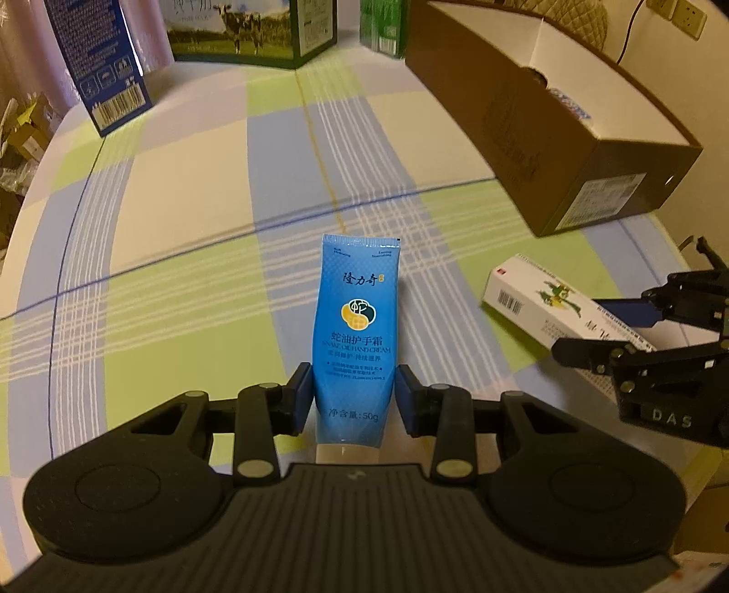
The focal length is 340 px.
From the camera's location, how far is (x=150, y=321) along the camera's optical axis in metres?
0.23

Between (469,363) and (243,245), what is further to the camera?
(243,245)

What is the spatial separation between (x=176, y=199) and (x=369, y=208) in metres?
0.19

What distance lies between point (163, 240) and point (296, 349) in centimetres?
16.3

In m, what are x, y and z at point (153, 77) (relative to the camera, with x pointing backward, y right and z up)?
(-0.431, -0.357, 0.375)

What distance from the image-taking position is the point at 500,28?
0.38m

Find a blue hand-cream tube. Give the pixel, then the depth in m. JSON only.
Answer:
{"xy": [358, 319], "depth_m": 0.169}

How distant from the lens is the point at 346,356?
16.0cm

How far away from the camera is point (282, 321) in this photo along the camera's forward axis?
237 millimetres

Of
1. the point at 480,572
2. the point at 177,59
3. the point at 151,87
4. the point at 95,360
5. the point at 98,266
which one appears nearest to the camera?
the point at 480,572

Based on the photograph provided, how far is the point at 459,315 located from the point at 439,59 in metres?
0.31

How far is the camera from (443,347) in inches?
9.03

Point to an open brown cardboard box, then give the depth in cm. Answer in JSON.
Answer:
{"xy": [569, 151], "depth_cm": 20.2}

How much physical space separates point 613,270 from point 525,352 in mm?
146

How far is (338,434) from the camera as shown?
0.15 m

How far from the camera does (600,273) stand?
261 millimetres

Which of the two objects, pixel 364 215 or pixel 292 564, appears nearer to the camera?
pixel 292 564

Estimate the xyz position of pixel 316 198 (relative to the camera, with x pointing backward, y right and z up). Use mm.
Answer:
(-291, -36, 82)

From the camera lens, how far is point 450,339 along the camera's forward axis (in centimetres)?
23.2
